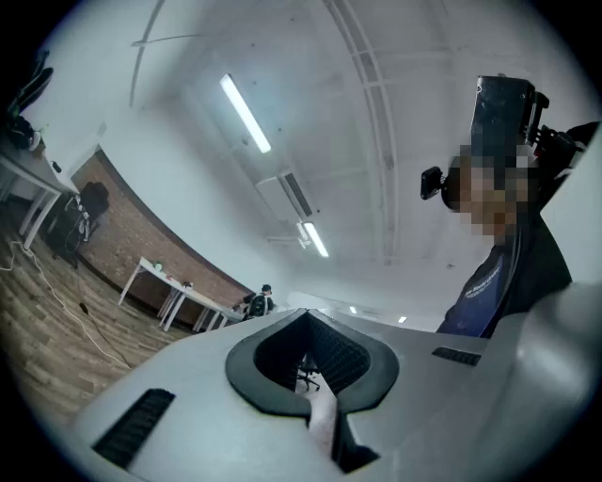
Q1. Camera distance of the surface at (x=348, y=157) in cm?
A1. 220 cm

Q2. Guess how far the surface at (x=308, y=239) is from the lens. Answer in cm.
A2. 334 cm

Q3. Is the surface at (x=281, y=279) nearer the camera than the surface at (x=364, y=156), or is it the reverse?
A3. the surface at (x=364, y=156)

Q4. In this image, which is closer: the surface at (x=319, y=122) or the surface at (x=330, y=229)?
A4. the surface at (x=319, y=122)

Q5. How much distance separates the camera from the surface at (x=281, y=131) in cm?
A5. 218 cm

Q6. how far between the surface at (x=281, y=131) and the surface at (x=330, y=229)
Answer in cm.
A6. 255 cm

